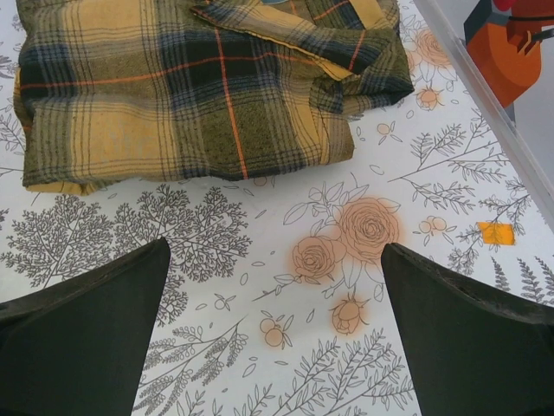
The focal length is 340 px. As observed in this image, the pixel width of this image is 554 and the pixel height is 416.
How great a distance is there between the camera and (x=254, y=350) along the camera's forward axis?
192mm

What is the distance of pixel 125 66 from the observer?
216 mm

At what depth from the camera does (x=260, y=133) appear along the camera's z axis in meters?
0.209

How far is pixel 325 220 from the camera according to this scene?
0.724 feet

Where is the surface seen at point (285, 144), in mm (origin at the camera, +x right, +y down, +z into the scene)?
(4, -38, 209)

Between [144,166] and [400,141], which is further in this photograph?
[400,141]

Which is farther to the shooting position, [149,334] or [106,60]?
[106,60]

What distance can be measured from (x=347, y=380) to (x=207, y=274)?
10.0cm

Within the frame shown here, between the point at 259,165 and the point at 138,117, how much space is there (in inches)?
3.12

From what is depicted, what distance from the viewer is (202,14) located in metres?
0.227

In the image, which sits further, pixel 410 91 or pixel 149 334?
pixel 410 91

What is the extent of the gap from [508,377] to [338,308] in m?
0.137

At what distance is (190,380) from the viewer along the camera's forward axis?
0.184m

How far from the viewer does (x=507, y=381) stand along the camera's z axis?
0.069 m

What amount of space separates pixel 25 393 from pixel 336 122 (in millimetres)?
203

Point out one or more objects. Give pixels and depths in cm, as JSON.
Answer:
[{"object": "cloth", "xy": [182, 113], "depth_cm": 21.7}, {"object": "metal frame post", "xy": [485, 95], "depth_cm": 27.8}, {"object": "yellow-black plaid shirt", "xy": [173, 87], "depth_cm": 21.7}]

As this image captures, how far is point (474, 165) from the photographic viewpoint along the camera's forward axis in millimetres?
243

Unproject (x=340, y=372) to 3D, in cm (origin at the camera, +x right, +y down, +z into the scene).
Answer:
(3.5, 9.3, 19.1)
